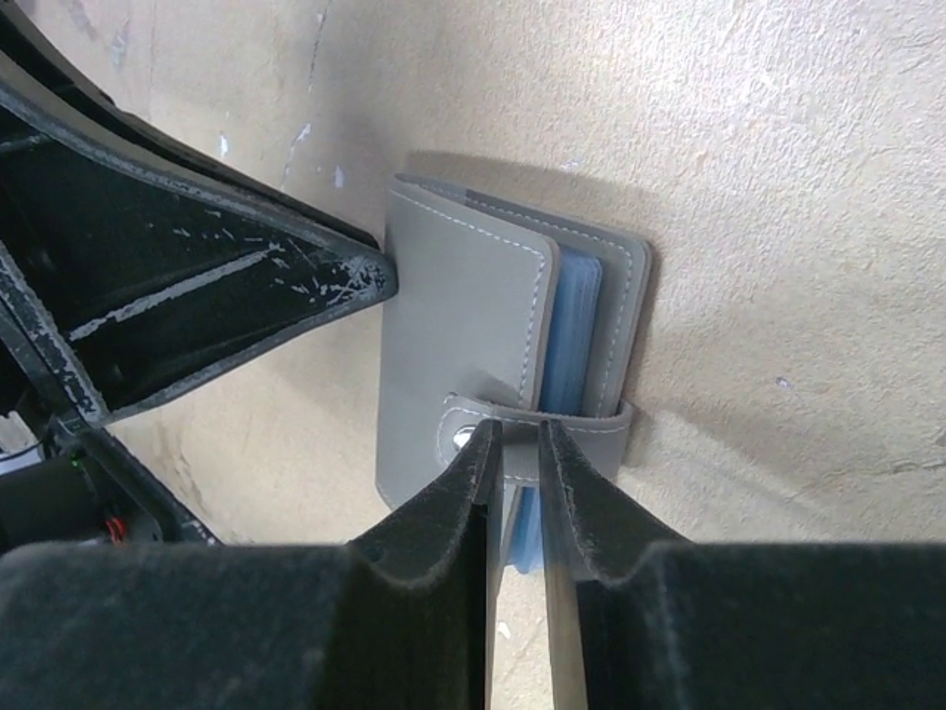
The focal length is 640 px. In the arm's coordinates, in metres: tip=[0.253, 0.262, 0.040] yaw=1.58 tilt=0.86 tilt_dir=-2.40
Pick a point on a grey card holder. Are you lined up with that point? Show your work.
Grey card holder: at (473, 244)
Going straight down, the gripper lands at: (532, 424)
Gap right in the image ≈ -0.022 m
Gap up in the image ≈ 0.041 m
Image right, in the arm's axes = (cos(yaw), sin(yaw)) = (cos(1.58), sin(1.58)) = (-0.009, 1.000)
Image up, in the arm's axes = (-sin(yaw), cos(yaw)) = (-1.000, -0.009)
Move = gap right × image right + gap up × image up = -0.022 × (-0.009, 1.000) + 0.041 × (-1.000, -0.009) = (-0.041, -0.022) m
Target = tip + move = (0.253, 0.262) + (-0.041, -0.022) = (0.212, 0.240) m
Length of the move = √((-0.041)² + (-0.022)²) = 0.047 m
Lined up (within 0.02 m)? 0.047 ≥ 0.02, so no
